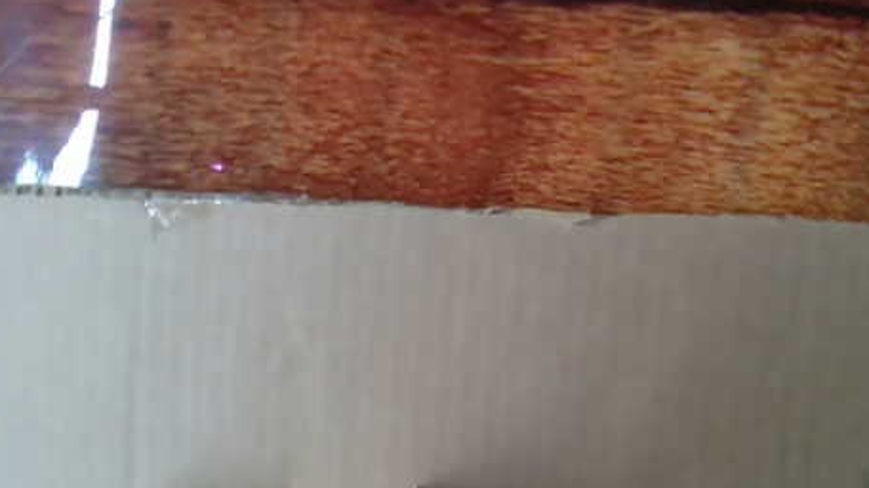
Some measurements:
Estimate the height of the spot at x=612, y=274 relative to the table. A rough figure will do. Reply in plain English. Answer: It's 0 cm up.
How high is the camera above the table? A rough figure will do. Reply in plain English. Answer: It's 28 cm up.
